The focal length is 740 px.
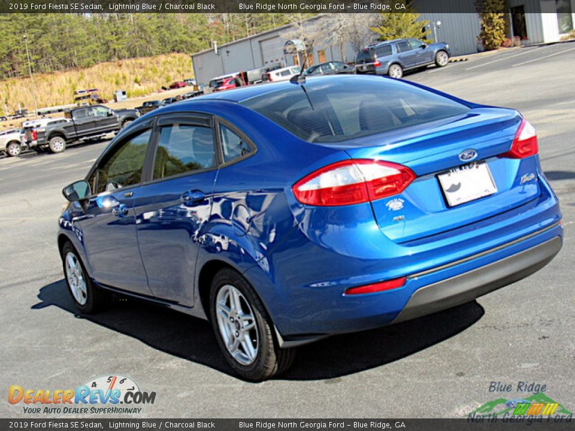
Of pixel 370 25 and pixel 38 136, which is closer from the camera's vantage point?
pixel 38 136

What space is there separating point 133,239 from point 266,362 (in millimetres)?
1575

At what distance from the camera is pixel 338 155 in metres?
3.68

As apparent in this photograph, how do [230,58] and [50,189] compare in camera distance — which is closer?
[50,189]

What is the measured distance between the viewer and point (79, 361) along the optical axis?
513 centimetres

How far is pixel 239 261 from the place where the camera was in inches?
159

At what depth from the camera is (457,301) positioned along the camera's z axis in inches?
150

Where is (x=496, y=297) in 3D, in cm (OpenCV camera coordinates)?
(147, 57, 518)

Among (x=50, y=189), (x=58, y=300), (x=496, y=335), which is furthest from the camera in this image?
(x=50, y=189)

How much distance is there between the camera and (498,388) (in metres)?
3.73

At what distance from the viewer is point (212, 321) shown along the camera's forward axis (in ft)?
14.9

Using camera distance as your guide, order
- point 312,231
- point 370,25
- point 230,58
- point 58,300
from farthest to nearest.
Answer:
point 230,58, point 370,25, point 58,300, point 312,231

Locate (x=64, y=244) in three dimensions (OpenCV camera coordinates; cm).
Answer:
(-201, 26, 664)

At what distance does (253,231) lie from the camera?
396 centimetres

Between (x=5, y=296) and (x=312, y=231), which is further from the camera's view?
(x=5, y=296)

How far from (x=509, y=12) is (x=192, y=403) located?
42.4 m

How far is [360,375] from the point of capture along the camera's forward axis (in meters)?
4.20

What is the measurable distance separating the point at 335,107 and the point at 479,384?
5.92ft

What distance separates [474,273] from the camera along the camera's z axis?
378 cm

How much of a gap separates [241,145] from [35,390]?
2.07m

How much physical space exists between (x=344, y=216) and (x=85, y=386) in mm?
2157

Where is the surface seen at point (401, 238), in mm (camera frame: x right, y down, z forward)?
(564, 114, 3645)

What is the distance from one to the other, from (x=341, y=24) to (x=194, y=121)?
53529 mm
